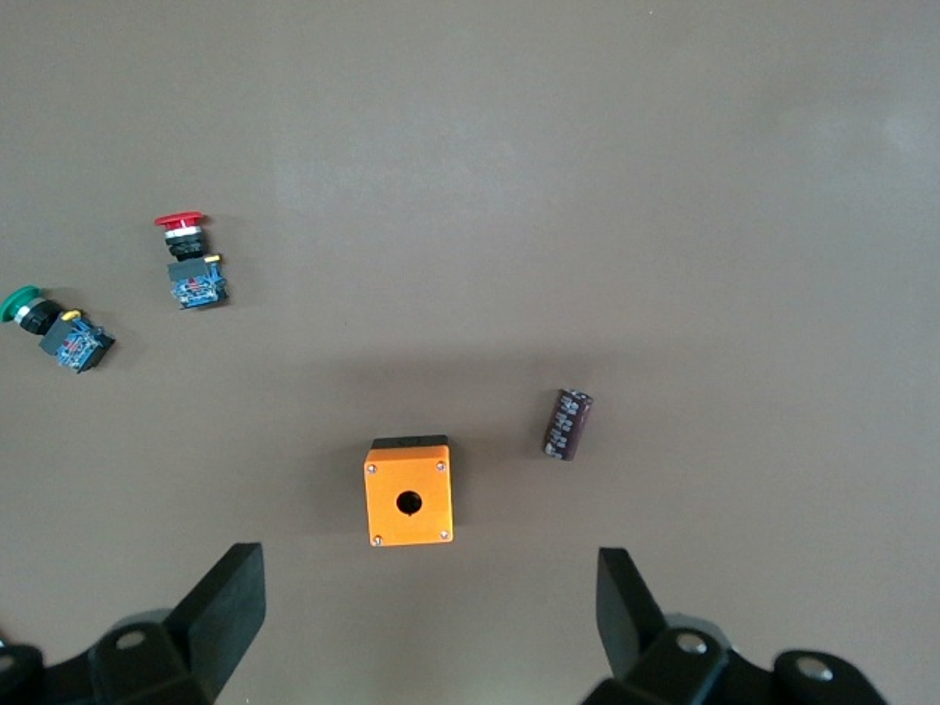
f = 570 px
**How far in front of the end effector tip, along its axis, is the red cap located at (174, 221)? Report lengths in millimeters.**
322 millimeters

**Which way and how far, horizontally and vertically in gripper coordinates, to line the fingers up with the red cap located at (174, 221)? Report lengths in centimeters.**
23.3 centimeters to the left, 13.4 centimeters up

